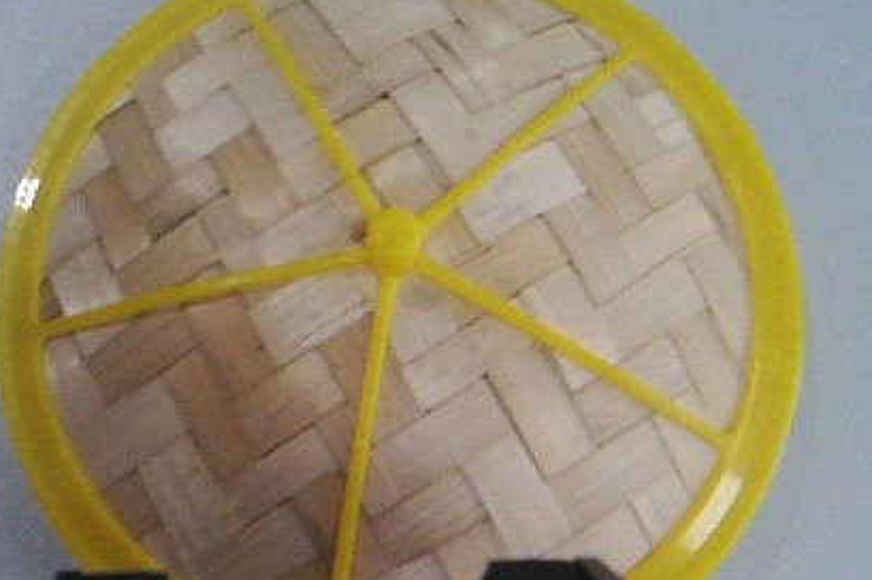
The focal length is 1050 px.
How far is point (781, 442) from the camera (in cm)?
27.2
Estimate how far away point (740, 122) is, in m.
0.30
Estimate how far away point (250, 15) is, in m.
0.31
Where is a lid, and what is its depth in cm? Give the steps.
Pixel: (397, 310)
Edges: (33, 483), (760, 145)
Span in the image = sqrt((760 - 33)^2 + (483 - 145)^2) = 802 px
Real span: about 22.1 cm
Distance from the camera = focal length * real span / span in the image = 1050 * 22.1 / 802 = 28.9 cm
